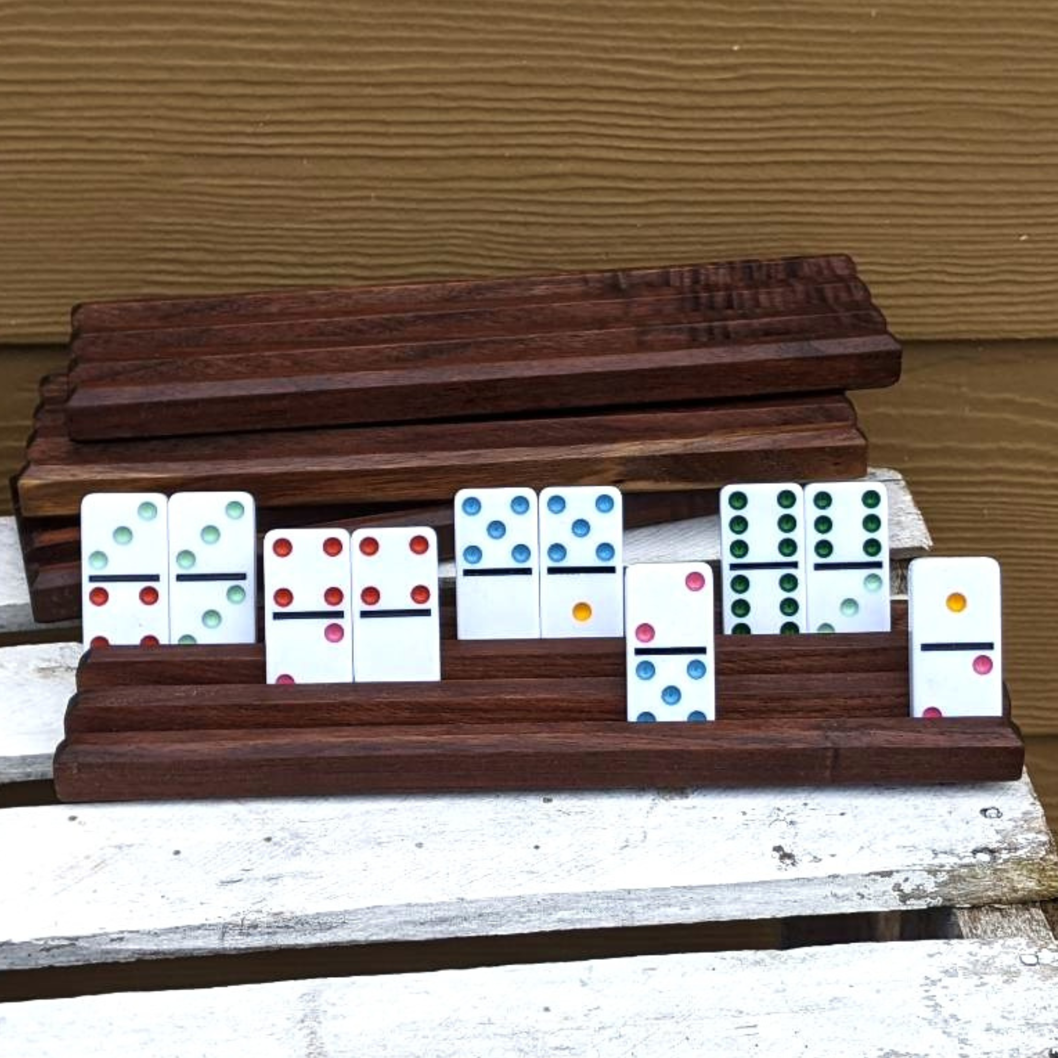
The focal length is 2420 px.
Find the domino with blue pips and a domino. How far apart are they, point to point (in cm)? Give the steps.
Domino with blue pips: pixel (669, 642), depth ≈ 66.9 cm
Domino: pixel (954, 636), depth ≈ 67.1 cm
Difference across the image ≈ 7.9 cm
Depth difference = 67.1 − 66.9 = 0.2 cm
Distance = √(difference across the image² + depth difference²) = √(7.9² + 0.2²) = 7.9 cm
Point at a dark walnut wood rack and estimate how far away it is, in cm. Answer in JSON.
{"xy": [506, 722], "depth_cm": 67.1}
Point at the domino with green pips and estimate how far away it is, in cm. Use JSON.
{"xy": [763, 559], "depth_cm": 70.1}
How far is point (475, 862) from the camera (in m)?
0.64
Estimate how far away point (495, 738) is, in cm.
66.4
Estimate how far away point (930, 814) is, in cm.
65.2
